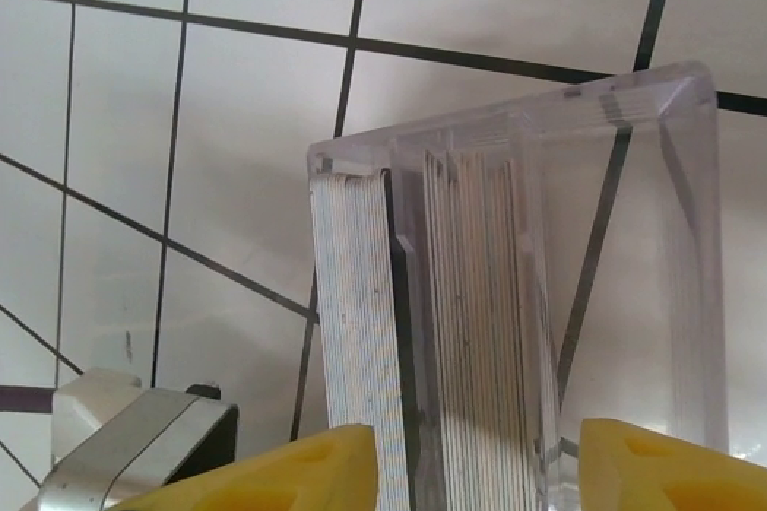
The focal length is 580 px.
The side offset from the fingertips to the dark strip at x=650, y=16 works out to 44 mm right.
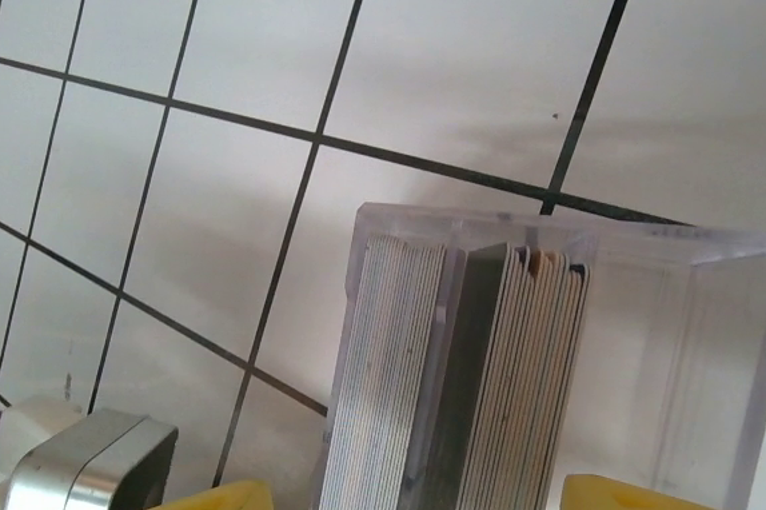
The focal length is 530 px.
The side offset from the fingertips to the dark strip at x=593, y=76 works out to 56 mm right.
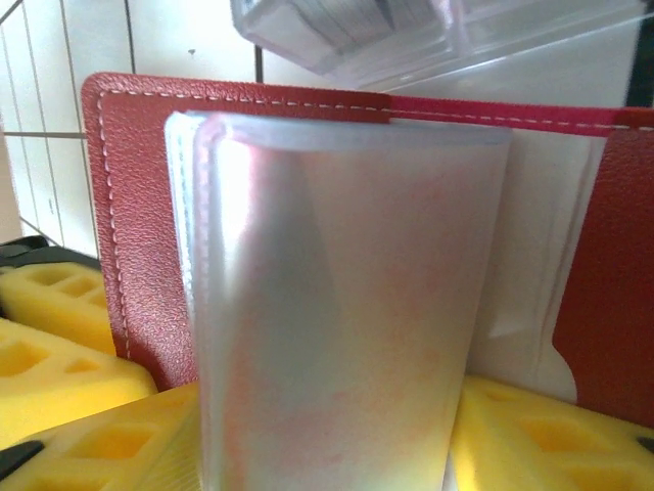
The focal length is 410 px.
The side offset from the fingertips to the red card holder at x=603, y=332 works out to 47 mm right.
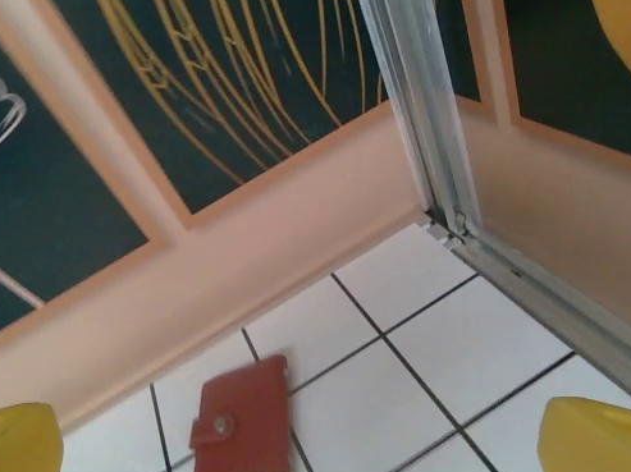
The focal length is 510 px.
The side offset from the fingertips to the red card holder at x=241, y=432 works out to 38 mm left.
